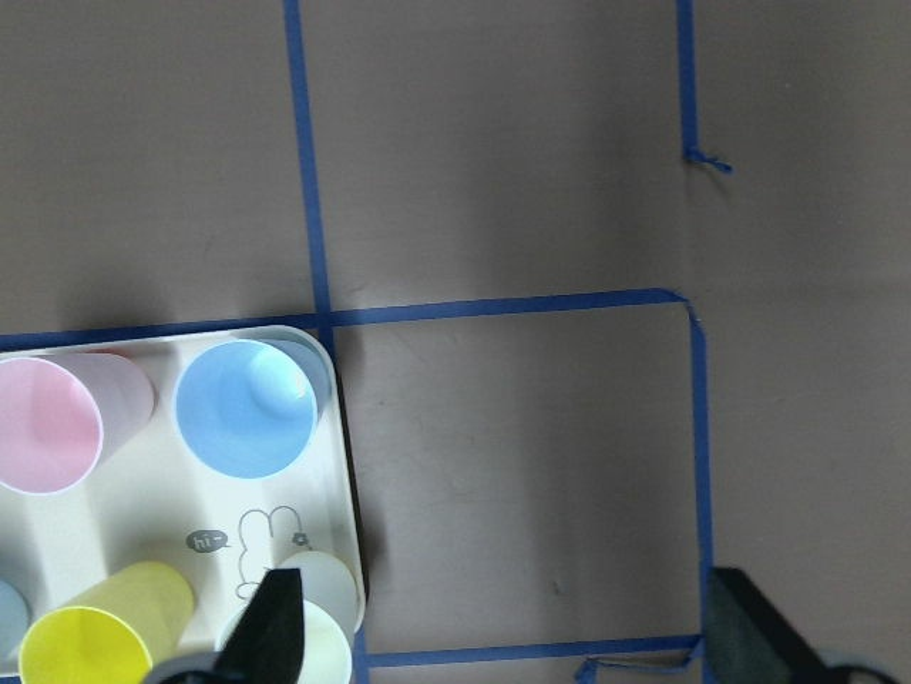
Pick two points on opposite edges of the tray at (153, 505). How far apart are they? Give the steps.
Actual size ≈ 21.3 cm
Opposite edges: (158, 338), (189, 652)
Size in pixels = √((189 − 158)² + (652 − 338)²) = 316 px
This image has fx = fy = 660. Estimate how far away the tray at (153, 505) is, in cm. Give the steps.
Depth = focal length × actual size ÷ size in pixels = 660 × 21.3 ÷ 316 = 44.5 cm
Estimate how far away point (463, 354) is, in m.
0.419
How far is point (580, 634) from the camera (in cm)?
44.5
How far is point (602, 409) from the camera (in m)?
0.424
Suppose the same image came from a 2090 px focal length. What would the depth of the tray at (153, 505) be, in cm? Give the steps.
Depth = focal length × actual size ÷ size in pixels = 2090 × 21.3 ÷ 316 = 140.9 cm
